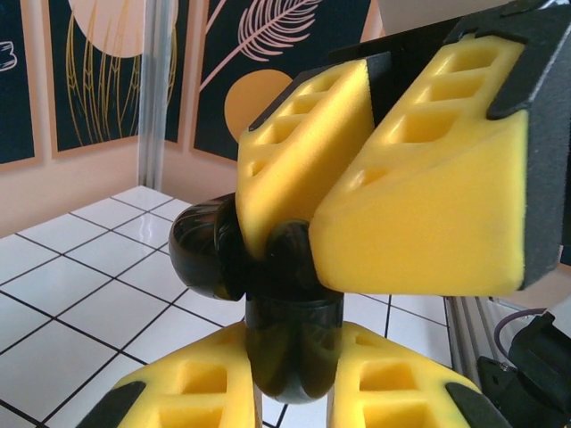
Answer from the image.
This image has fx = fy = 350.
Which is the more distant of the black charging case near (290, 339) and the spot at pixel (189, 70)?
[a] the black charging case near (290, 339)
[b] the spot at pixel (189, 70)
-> b
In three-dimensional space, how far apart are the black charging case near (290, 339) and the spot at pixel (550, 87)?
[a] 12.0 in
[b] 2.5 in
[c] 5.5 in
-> b
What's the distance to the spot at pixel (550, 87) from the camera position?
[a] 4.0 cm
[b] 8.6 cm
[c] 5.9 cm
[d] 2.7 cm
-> c
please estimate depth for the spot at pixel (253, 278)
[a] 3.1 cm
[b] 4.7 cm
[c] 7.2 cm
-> c
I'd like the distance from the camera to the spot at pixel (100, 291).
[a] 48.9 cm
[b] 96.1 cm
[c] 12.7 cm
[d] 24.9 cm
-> a
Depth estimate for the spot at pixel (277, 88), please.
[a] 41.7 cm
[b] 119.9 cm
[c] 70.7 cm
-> c
